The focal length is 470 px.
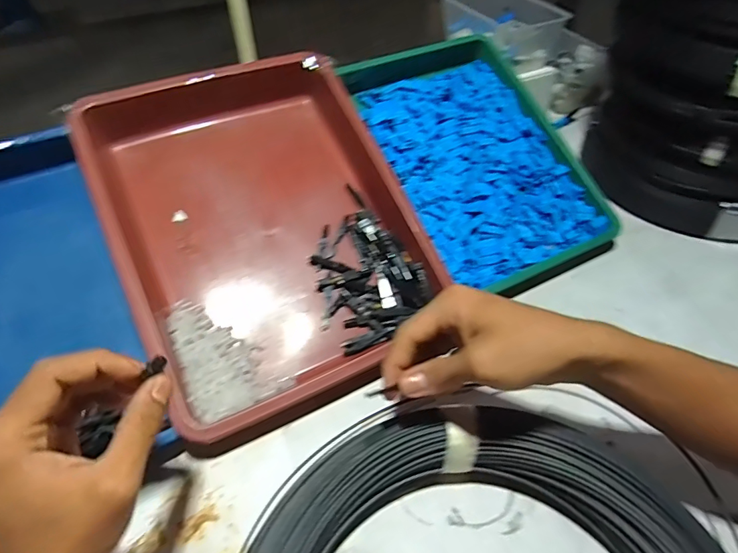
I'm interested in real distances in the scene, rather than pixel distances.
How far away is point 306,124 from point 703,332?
0.480 m

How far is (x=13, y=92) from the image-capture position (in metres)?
2.148

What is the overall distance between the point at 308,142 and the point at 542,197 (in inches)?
11.06

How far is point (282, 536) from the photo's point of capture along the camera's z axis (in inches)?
11.78

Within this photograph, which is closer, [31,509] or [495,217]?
[31,509]

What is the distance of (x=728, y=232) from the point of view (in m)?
0.522

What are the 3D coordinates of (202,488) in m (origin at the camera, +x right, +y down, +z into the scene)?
(-0.129, 0.165, 0.378)

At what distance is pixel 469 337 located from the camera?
0.300 metres

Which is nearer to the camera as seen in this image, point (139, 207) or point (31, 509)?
point (31, 509)

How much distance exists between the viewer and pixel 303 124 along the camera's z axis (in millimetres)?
544

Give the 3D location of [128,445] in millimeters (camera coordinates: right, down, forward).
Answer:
(-124, 87, 251)

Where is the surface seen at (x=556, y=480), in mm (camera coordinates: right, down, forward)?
(133, 143, 328)

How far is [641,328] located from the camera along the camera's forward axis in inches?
18.44

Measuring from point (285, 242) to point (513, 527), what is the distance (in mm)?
328

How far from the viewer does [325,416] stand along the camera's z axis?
0.417 metres

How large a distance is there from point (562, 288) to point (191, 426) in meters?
0.395

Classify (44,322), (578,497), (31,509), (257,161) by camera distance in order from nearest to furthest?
(31,509), (578,497), (44,322), (257,161)

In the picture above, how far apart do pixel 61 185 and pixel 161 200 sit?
0.093 m

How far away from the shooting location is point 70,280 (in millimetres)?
457

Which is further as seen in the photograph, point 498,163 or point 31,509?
point 498,163

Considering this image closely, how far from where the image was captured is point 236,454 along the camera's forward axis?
398 millimetres

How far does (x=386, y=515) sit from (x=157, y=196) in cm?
36.7

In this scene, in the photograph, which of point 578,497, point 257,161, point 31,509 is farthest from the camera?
point 257,161
